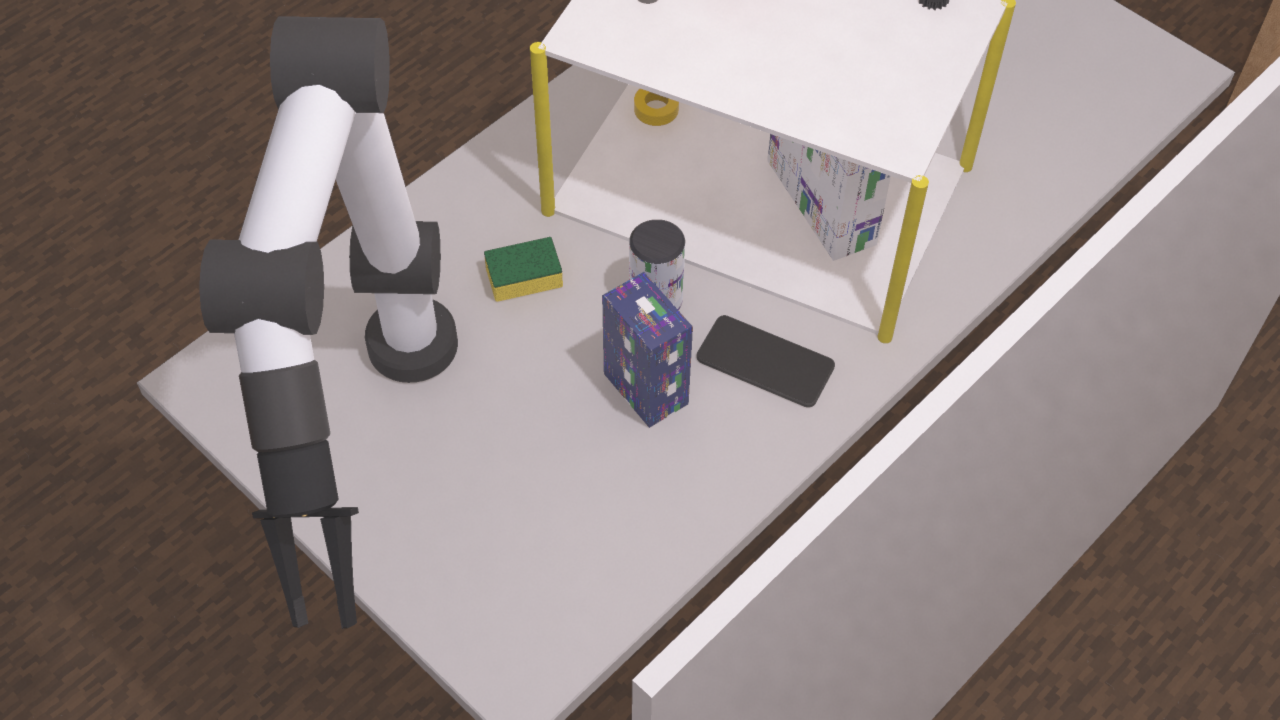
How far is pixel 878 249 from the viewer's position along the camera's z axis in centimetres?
205.7

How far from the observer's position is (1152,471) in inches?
101.97

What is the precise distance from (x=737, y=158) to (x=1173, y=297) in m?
0.600

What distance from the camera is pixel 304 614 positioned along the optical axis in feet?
4.861

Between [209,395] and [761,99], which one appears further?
[209,395]

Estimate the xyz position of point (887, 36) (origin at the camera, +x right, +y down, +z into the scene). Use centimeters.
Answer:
(28.3, -37.0, 187.1)

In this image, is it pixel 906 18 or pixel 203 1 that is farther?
pixel 203 1

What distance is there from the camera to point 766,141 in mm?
2158

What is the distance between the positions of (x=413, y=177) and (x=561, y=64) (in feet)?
1.273

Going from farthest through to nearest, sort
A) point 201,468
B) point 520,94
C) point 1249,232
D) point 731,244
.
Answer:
1. point 520,94
2. point 201,468
3. point 731,244
4. point 1249,232

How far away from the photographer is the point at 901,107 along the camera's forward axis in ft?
5.935

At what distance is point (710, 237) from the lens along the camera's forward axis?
6.780 feet

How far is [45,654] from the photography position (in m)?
2.456

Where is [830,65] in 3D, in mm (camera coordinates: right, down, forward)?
(215, -332, 1844)

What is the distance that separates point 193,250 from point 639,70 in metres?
1.320

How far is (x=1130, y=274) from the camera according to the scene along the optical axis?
1572 mm

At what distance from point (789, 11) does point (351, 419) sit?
69.7 centimetres

